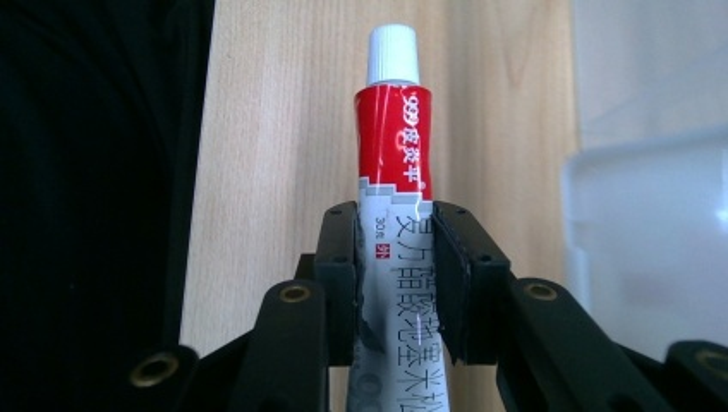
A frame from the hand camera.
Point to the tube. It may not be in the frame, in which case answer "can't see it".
(x=394, y=155)

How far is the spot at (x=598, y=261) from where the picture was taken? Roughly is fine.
Approximately 145 millimetres

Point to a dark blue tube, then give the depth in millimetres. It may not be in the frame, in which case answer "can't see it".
can't see it

